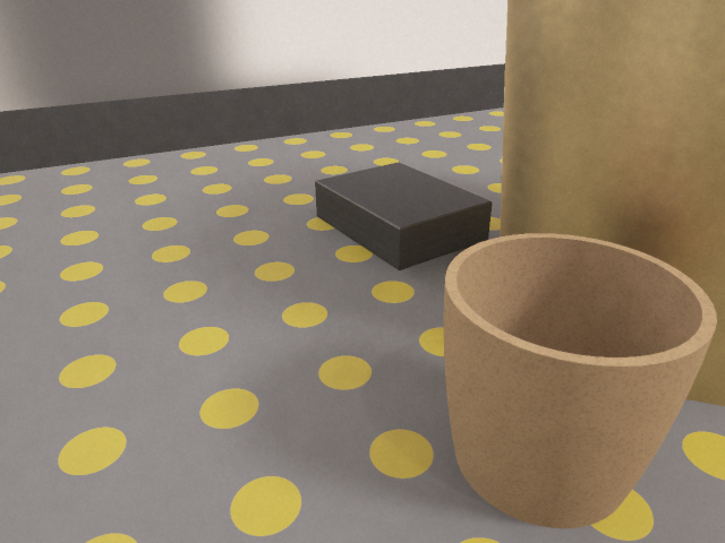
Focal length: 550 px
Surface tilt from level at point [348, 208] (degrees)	89°
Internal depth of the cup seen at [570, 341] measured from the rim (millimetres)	60 mm
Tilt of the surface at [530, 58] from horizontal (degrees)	86°
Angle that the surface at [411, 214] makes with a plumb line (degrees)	90°
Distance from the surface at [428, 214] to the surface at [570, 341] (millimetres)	124 mm
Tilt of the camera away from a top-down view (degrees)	61°
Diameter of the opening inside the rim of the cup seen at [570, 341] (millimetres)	62 mm
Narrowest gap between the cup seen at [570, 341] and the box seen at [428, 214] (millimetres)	99 mm
